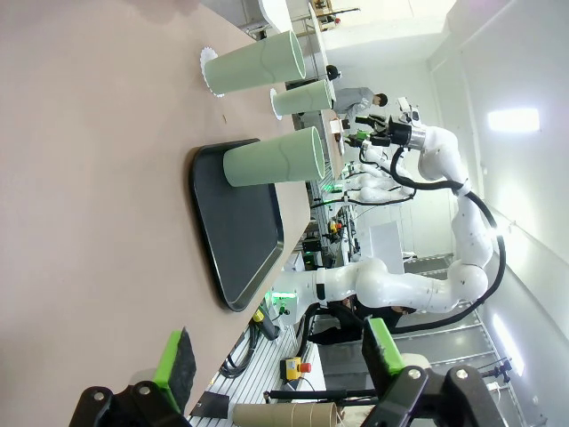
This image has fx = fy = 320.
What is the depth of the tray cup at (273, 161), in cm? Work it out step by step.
Real size ≈ 6.8 cm
Edge pixels: (270, 140), (276, 182)
Size in pixels = √((276 - 270)² + (182 - 140)²) = 42 px
Depth = focal length × real size / size in pixels = 320 × 6.8 / 42 = 51.8 cm
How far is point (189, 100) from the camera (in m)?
0.449
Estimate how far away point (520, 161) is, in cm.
245.1
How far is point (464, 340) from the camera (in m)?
3.458
